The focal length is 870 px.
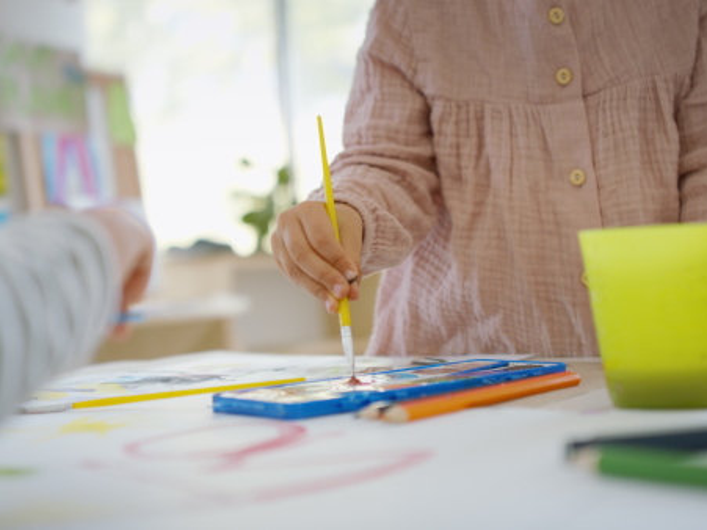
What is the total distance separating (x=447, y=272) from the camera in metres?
1.05

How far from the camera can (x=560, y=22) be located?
3.31 feet

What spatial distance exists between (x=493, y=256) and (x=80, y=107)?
194 centimetres

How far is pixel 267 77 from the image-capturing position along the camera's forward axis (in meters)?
3.41

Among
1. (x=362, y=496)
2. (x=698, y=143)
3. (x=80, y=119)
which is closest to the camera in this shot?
(x=362, y=496)

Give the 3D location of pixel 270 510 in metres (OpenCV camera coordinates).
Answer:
(-0.03, 0.09, 0.32)

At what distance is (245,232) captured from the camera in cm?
318

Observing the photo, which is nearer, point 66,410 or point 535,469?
point 535,469

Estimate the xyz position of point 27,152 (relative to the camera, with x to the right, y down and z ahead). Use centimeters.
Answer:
(-90, -31, 242)

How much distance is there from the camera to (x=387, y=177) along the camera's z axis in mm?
989

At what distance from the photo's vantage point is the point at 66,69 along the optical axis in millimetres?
2565

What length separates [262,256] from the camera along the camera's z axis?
2930mm

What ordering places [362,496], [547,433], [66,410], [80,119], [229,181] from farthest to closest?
[229,181] → [80,119] → [66,410] → [547,433] → [362,496]

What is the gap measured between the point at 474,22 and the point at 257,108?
2.40 m

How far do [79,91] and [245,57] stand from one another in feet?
2.91

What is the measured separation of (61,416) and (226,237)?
2.61 metres

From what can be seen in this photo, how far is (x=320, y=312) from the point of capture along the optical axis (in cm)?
339

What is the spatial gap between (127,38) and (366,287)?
1.15 metres

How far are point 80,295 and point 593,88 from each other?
0.77 metres

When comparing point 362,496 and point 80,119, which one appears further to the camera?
point 80,119

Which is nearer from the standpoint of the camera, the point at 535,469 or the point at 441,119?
the point at 535,469

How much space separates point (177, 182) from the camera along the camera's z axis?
308cm

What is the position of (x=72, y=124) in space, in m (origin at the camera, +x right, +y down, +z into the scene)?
(-0.83, -0.42, 2.58)
